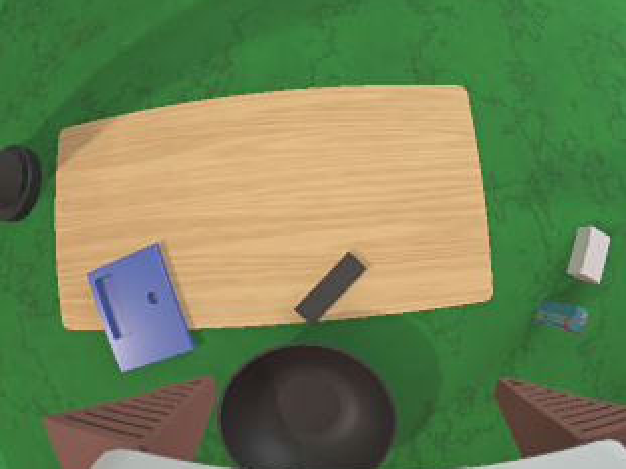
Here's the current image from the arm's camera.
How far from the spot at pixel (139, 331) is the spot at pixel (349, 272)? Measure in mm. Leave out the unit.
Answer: 207
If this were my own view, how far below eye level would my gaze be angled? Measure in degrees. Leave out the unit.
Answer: 87
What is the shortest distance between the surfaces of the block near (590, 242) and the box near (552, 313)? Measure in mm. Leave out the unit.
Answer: 38
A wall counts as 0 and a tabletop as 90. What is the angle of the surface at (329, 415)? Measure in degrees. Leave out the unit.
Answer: 89
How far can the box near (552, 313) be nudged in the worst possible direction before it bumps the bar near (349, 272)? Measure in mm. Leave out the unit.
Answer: 188
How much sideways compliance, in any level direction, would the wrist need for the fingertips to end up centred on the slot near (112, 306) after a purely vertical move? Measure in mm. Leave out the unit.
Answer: 216
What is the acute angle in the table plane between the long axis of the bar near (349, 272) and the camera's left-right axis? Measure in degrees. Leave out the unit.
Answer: 46
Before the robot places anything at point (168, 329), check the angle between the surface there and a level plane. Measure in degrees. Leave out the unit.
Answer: 0
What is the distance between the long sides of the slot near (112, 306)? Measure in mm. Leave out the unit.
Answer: 24
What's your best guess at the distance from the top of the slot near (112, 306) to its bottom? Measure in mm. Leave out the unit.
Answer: 7
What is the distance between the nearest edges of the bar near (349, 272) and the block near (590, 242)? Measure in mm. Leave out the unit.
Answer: 221
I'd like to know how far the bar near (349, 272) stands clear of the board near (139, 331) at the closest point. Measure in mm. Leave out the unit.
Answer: 102
